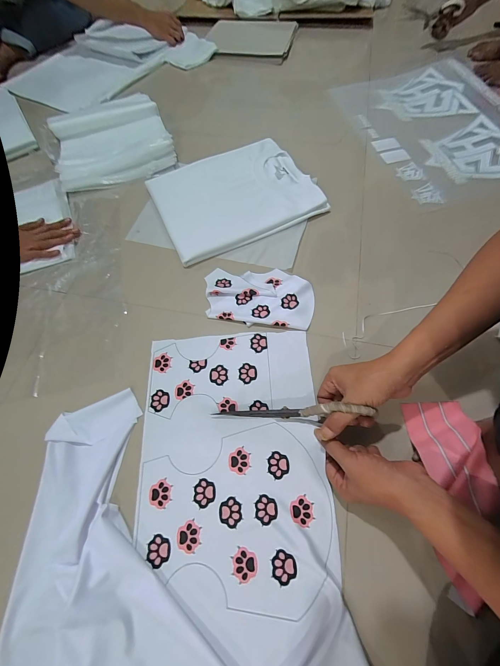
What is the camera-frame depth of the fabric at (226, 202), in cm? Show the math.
Edges: (167, 233), (310, 178)
Actual size across the view ~ 38.7 cm
Size in pixels = sqrt((310 - 167)**2 + (233 - 178)**2) = 153 px
Focal length ~ 280 px
Distance = focal length * actual size / size in pixels = 280 * 38.7 / 153 = 70.8 cm
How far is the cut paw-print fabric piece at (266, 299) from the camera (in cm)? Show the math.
Edges: (205, 292), (315, 302)
Actual size across the view ~ 22.6 cm
Size in pixels = sqrt((315 - 205)**2 + (302 - 292)**2) = 110 px
Distance = focal length * actual size / size in pixels = 280 * 22.6 / 110 = 57.5 cm
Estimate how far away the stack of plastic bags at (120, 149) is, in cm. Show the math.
Edges: (55, 166), (172, 137)
Actual size across the view ~ 34.8 cm
Size in pixels = sqrt((172 - 55)**2 + (166 - 137)**2) = 121 px
Distance = focal length * actual size / size in pixels = 280 * 34.8 / 121 = 80.5 cm
